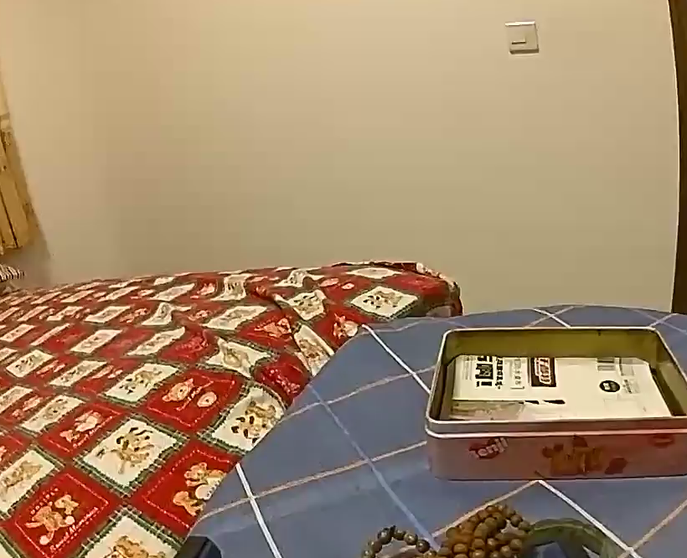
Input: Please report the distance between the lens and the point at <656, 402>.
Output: around 0.364 m
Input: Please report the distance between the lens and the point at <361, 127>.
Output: around 1.675 m
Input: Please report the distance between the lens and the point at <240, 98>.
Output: around 1.831 m
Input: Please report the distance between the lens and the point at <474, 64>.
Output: around 1.442 m
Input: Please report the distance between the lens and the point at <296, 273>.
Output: around 0.854 m
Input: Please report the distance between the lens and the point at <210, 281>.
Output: around 0.931 m
